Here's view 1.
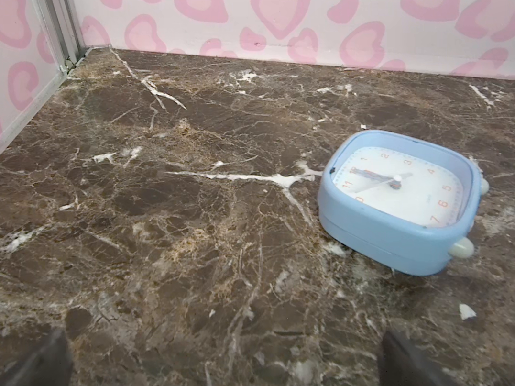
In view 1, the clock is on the right.
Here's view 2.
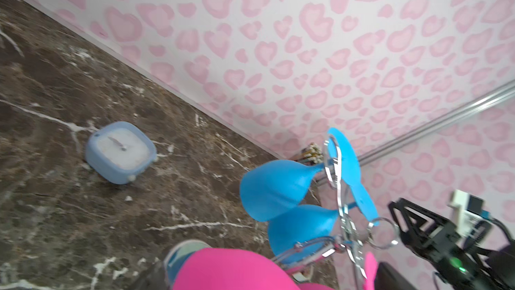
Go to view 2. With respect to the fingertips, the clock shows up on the left side of the frame.
